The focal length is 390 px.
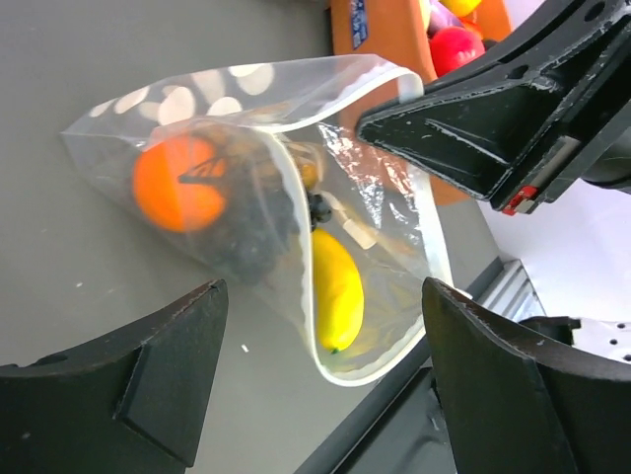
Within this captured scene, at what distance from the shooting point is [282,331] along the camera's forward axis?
377 millimetres

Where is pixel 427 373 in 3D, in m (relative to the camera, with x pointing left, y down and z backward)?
(-0.137, 0.174, -0.492)

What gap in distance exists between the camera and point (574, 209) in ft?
2.162

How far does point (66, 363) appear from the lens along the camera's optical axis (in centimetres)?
6.9

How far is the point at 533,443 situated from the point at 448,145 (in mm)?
161

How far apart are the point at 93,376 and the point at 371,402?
410mm

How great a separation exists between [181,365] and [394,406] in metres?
0.401

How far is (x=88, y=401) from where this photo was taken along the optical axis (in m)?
0.063

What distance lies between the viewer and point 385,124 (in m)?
0.198

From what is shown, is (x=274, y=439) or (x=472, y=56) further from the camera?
(x=472, y=56)

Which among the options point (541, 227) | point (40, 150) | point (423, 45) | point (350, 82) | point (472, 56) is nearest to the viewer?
point (350, 82)

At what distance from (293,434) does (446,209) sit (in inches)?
17.24

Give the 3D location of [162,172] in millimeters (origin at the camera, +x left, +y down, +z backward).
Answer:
(111, -46, -268)

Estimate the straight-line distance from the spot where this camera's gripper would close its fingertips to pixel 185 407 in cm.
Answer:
6.4

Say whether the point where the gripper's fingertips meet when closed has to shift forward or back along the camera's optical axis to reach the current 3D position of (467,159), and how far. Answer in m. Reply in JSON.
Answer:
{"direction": "forward", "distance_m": 0.057}

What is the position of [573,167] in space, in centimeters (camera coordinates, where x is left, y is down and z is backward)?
(-11.9, -3.3, -17.9)

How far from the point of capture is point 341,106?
0.487ft

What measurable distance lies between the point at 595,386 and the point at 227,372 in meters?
0.316

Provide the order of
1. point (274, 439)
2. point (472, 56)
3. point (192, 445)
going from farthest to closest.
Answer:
point (472, 56), point (274, 439), point (192, 445)

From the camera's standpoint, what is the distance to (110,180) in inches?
12.28

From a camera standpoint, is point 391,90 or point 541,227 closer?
point 391,90

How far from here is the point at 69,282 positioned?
0.898 ft

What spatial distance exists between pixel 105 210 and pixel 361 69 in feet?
0.786

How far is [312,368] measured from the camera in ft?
1.266

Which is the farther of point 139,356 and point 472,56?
point 472,56

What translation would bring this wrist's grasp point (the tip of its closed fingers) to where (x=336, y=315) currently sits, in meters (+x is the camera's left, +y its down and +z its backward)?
(-0.009, 0.031, -0.099)

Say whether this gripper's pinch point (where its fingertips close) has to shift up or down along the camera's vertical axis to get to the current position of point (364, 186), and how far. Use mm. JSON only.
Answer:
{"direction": "up", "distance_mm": 51}
